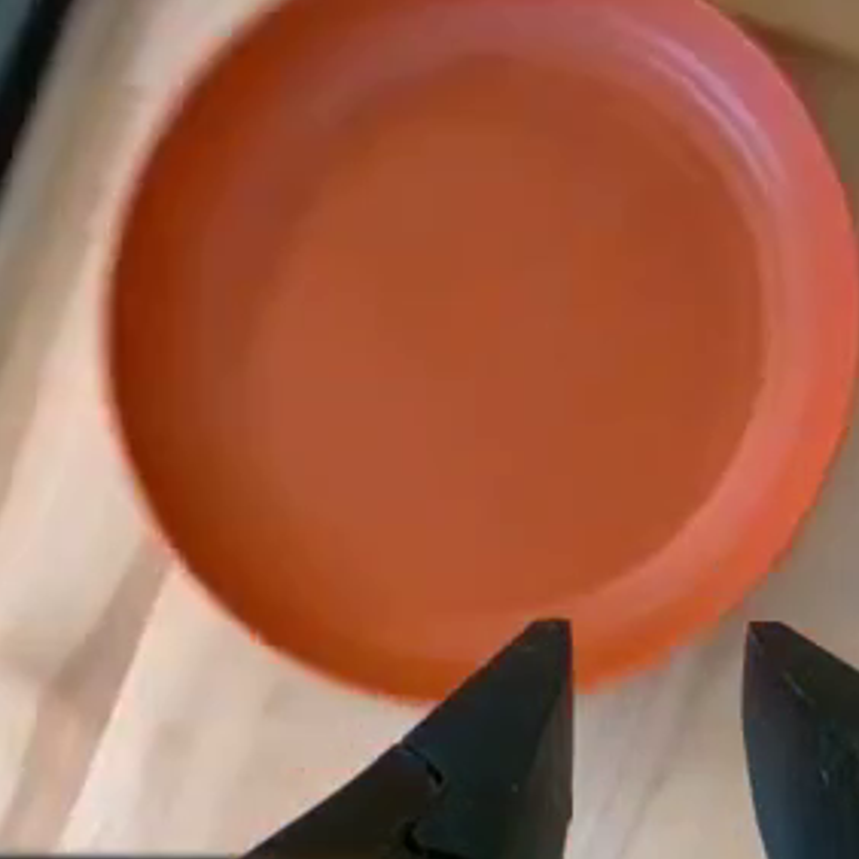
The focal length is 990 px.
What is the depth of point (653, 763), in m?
0.27
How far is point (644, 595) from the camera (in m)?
0.26
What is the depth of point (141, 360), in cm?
27.0
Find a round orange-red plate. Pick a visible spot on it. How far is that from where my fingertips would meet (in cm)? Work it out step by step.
Where the fingertips would meet: at (670, 668), depth ≈ 11.0 cm
Round orange-red plate: at (488, 263), depth ≈ 27.3 cm
Forward = object depth − fingertip depth = 27.3 − 11.0 = 16.3 cm
Right of the fingertips ≈ -3.5 cm
Down from the fingertips ≈ -8.3 cm
Straight-line distance = √(forward² + right² + down²) = √(16.3² + (-3.5)² + (-8.3)²) = 18.6 cm
